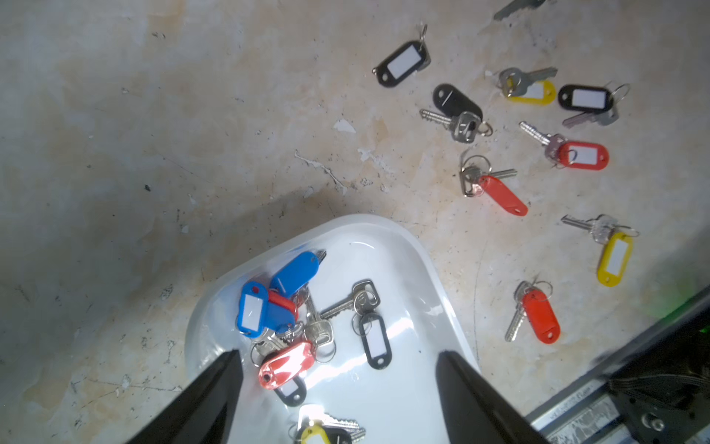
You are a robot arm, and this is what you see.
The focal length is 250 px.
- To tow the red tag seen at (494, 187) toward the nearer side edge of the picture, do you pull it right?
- yes
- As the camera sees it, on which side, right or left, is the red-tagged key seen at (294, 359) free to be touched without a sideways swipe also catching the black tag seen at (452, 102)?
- left
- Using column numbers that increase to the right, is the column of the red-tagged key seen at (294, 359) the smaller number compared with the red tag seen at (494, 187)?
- yes
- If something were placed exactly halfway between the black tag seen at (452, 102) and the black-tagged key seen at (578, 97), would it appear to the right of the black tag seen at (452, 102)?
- yes
